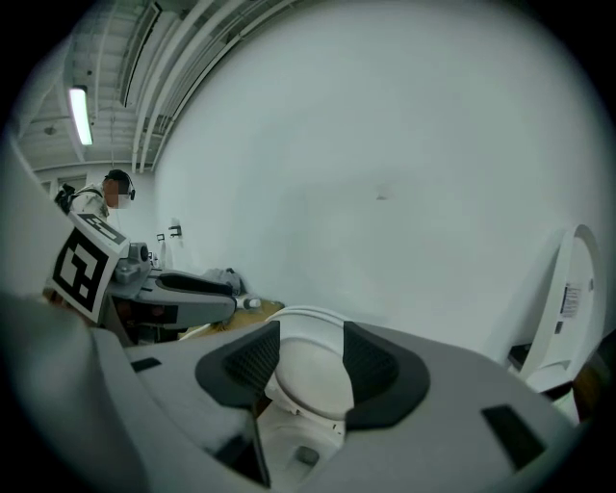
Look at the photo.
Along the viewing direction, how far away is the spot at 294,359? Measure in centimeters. About 30.4 centimeters from the camera.
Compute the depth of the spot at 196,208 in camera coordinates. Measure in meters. 0.907 meters or so.
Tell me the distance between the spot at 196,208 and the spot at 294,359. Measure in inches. approx 45.7 inches
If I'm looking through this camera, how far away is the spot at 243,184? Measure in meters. Maybe 0.609 meters.
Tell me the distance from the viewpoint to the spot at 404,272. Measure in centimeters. The depth is 36.7 centimeters.
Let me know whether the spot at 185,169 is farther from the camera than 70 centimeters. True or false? true
